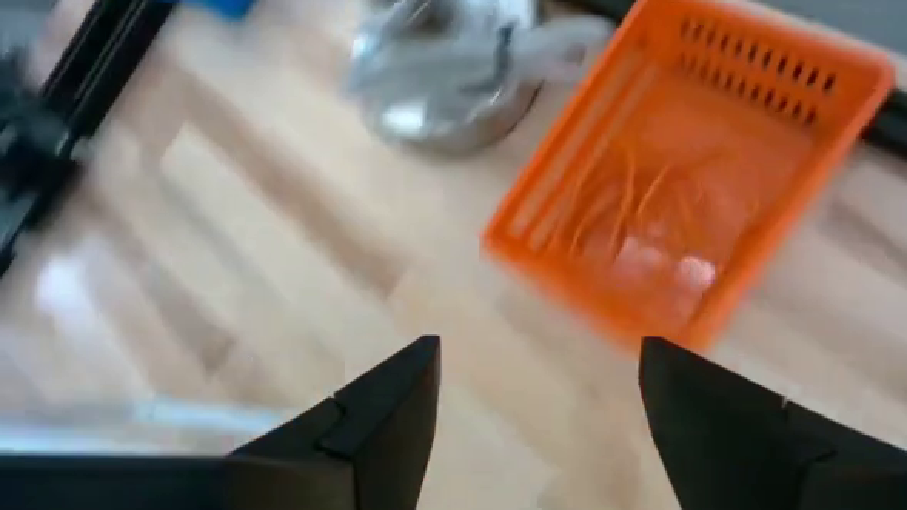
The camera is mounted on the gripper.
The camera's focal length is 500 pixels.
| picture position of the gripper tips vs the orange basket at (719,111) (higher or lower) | lower |
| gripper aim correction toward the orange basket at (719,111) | right: 0.111m and up: 0.042m |
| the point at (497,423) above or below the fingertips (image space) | below |
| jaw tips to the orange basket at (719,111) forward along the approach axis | 0.185m |
